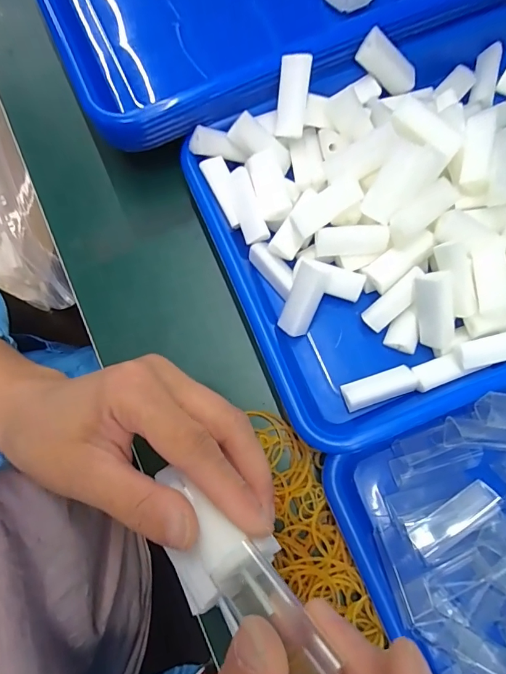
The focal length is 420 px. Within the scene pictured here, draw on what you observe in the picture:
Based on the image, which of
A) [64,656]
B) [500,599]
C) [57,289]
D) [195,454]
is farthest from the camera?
[57,289]

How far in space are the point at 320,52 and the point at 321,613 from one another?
33.0 cm

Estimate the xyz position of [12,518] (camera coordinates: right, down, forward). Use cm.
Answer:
(-14.3, 10.9, 24.8)

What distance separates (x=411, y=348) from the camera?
0.908ft

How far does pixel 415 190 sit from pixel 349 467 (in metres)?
0.177

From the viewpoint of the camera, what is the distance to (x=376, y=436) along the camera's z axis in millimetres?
246

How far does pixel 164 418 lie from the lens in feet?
0.558

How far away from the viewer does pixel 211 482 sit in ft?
0.534

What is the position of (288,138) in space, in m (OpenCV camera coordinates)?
(0.025, -0.136, 0.313)

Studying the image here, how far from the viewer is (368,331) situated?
11.30 inches

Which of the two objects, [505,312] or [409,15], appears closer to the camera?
[505,312]

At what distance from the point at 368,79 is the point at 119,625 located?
1.554ft

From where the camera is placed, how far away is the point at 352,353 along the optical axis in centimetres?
28.7

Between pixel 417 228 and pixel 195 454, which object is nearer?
pixel 195 454

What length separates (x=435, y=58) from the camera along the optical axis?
1.099ft

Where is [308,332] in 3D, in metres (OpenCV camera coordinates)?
(0.038, -0.001, 0.288)

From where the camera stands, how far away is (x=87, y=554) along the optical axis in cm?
30.9

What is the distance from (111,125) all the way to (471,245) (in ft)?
0.799

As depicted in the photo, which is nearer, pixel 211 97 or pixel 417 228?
pixel 417 228

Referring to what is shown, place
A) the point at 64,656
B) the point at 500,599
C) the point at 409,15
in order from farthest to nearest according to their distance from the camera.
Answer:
1. the point at 409,15
2. the point at 64,656
3. the point at 500,599

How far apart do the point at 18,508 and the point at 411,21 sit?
41.2cm

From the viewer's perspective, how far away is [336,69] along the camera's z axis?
12.43 inches

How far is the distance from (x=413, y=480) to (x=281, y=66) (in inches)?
11.00
